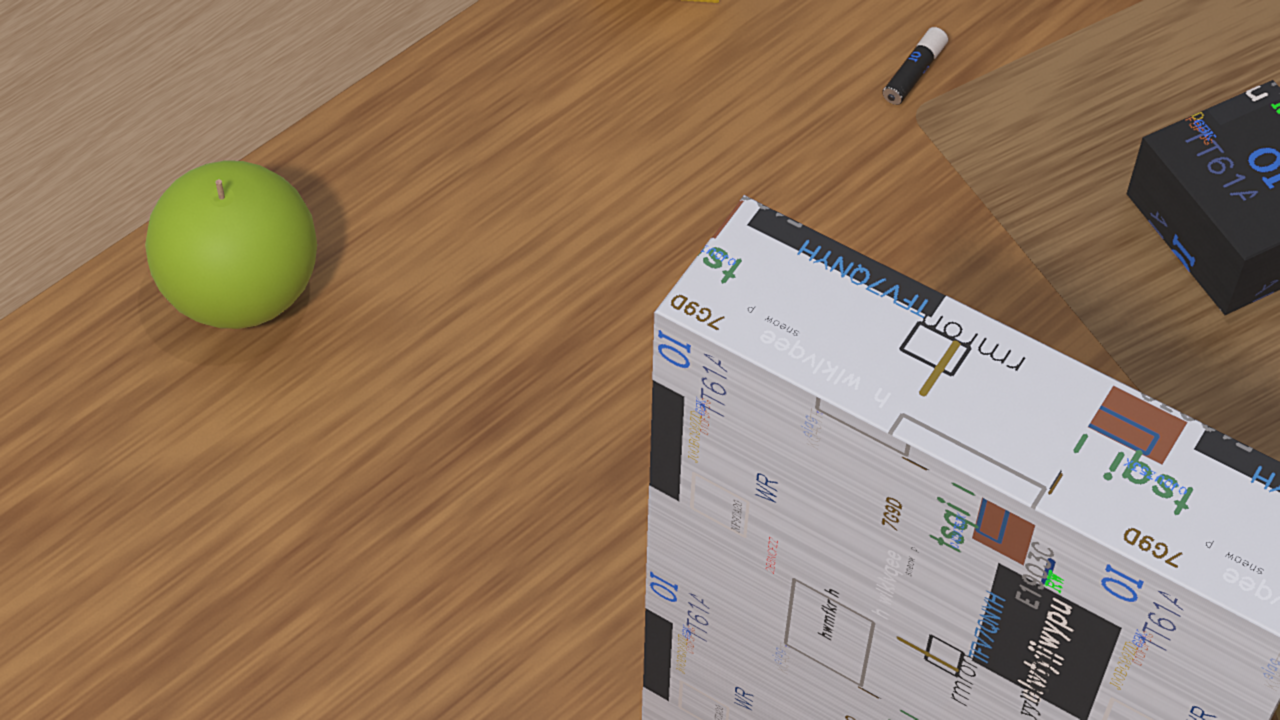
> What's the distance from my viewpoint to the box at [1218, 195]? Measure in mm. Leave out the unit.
1054
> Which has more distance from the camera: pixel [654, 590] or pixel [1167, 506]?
pixel [654, 590]
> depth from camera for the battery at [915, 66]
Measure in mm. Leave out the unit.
1134
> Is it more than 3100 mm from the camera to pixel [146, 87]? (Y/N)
N
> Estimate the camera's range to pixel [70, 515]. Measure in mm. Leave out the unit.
1009
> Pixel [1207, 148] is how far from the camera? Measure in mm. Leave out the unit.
1069
